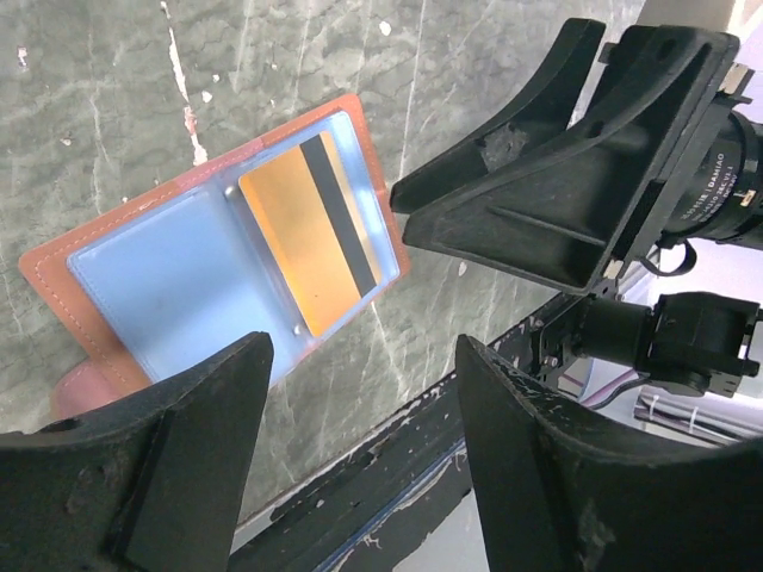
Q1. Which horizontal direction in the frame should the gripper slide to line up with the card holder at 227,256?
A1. left

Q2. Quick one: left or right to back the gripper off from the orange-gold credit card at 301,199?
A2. right

